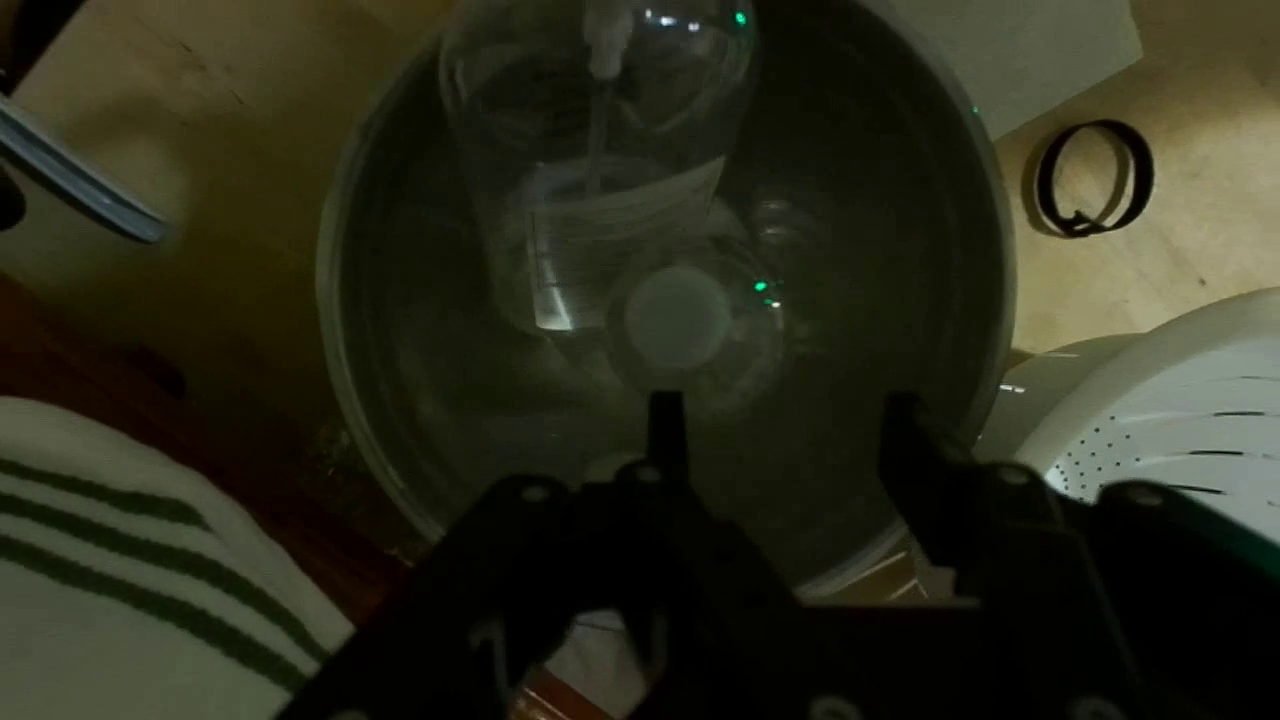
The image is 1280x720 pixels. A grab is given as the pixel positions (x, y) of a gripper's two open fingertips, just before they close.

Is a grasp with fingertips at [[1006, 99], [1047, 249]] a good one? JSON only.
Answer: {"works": false, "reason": "slips"}

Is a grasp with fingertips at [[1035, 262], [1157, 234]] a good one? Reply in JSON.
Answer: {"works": false, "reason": "slips"}

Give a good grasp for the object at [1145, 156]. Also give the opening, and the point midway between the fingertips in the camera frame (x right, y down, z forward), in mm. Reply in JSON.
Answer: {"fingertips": [[1033, 206], [1156, 173]], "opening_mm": 71, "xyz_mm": [248, -95, 405]}

